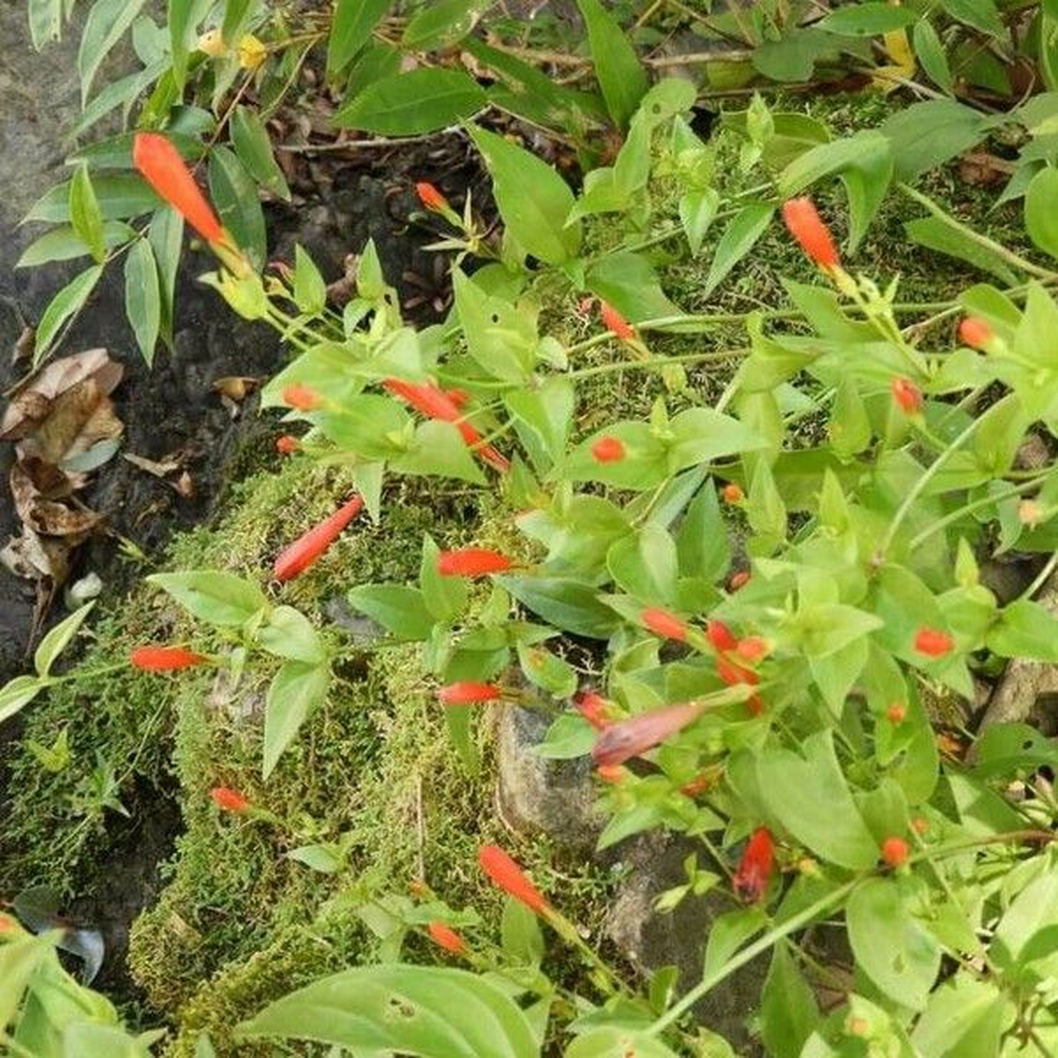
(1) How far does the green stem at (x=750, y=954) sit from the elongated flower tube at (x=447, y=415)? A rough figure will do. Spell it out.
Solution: Twenty-one centimetres
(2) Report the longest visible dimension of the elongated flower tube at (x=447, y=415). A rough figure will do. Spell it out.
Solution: Five centimetres
